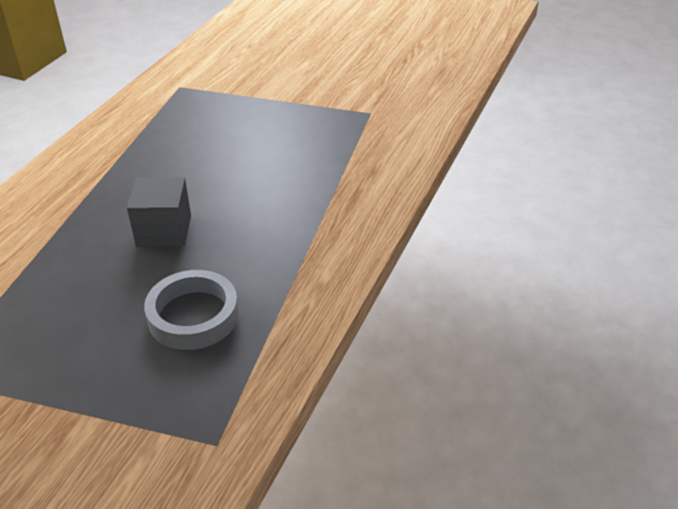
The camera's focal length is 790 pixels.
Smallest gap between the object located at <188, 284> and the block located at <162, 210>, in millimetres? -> about 72 mm
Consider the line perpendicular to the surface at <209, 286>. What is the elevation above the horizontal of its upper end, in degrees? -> about 0°
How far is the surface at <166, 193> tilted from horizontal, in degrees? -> about 0°
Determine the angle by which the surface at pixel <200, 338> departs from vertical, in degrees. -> about 0°
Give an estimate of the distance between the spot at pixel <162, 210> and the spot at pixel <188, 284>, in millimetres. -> about 99 mm
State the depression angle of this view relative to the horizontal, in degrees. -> about 41°
